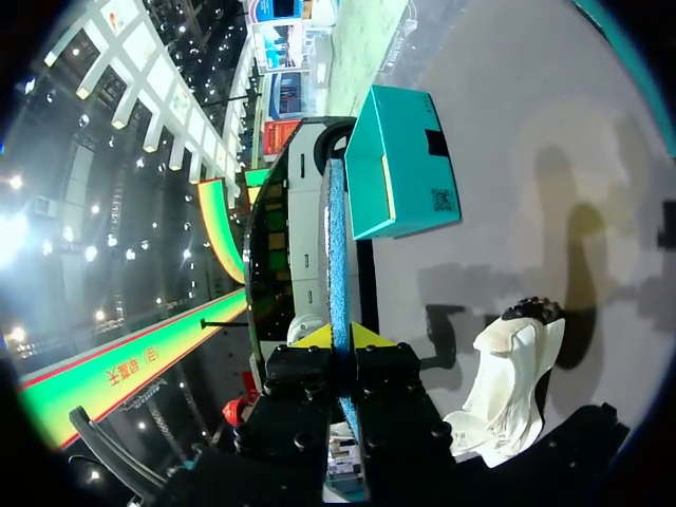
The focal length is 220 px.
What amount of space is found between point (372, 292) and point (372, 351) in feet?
8.765

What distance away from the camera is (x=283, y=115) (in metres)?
5.882

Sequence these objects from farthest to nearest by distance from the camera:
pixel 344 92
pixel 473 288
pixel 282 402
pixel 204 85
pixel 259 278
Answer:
pixel 204 85 → pixel 344 92 → pixel 259 278 → pixel 473 288 → pixel 282 402

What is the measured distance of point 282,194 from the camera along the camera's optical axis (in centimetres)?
266.2

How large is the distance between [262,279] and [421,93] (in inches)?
103.72

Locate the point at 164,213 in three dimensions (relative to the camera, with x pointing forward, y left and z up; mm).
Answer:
(4701, 4930, 821)

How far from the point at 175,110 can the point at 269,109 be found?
9.943 feet

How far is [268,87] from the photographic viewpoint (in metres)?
5.717

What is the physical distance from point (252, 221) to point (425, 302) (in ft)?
8.207

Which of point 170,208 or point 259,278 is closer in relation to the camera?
point 259,278

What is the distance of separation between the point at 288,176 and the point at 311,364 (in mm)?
2772

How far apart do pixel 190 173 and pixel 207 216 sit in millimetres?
1529

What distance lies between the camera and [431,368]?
0.497 m

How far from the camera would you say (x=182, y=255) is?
5.309 meters

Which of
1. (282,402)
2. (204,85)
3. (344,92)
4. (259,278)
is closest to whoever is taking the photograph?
(282,402)

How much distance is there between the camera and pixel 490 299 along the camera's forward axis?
1.001ft

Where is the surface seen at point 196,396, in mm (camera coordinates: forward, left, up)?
(4538, 4460, -4678)

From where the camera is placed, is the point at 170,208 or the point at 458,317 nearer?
the point at 458,317

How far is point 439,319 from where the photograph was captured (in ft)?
1.542

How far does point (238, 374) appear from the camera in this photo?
539.5 cm

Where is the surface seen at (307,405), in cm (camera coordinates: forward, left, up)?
(6.3, 1.2, -5.6)

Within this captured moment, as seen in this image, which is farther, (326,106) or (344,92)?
(326,106)

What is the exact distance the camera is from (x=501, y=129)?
23.8 centimetres
